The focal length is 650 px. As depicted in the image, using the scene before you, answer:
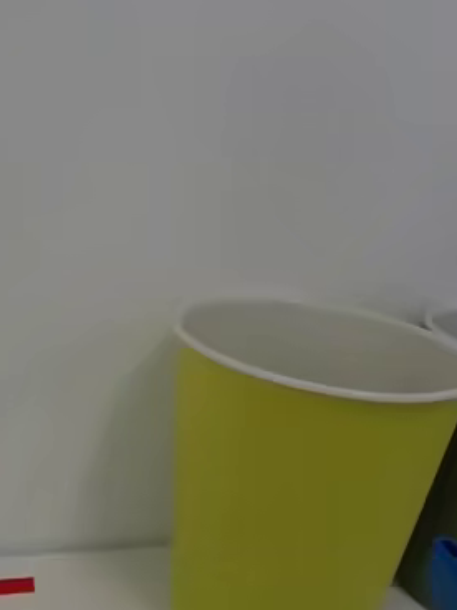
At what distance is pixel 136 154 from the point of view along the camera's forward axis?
1.549 ft

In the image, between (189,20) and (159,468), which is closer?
(189,20)

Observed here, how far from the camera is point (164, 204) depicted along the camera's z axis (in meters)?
0.488

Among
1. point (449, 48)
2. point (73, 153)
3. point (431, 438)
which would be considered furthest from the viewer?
point (449, 48)

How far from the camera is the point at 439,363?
477 mm

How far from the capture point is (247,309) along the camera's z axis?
523 millimetres

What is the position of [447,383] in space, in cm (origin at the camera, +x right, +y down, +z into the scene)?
(15.3, 5.6, 46.0)

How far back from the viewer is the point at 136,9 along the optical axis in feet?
1.475

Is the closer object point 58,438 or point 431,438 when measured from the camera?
point 431,438

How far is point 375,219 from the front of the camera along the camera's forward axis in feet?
1.818

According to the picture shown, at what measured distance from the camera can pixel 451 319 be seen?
587 mm

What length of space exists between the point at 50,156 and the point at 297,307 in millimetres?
223

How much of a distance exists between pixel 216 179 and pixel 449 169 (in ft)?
0.677

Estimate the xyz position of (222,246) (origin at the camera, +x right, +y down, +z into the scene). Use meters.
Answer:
(-0.005, -0.044, 0.512)

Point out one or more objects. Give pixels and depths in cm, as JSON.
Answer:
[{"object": "red marker", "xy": [4, 587], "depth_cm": 47.2}, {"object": "light green bin", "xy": [302, 506], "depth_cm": 37.8}]

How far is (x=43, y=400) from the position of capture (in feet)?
1.618

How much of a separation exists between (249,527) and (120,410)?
168 mm

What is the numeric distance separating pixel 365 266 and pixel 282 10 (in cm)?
20.5
